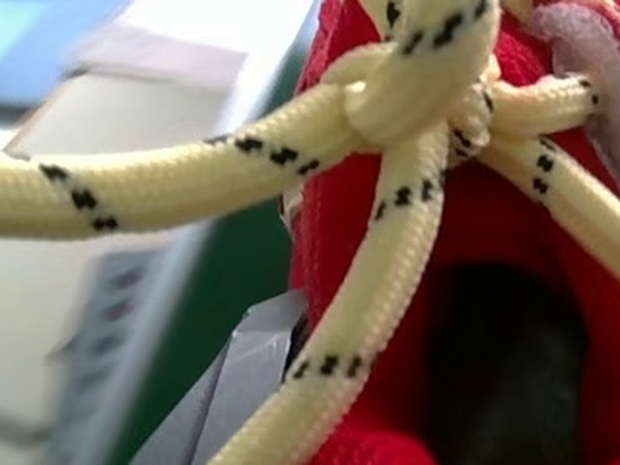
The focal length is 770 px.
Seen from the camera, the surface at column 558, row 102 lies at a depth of 3 in.
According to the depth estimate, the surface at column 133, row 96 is 13 in from the camera.
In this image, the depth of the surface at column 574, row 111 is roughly 3 in.
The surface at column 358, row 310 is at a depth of 2 in.
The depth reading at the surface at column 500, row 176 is 3 in.
